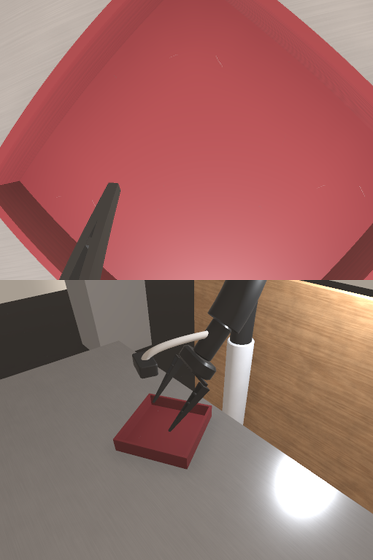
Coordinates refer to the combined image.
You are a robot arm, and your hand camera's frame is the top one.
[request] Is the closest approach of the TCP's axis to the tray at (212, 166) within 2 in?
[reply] yes
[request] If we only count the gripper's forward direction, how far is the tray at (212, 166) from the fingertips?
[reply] 0.028 m
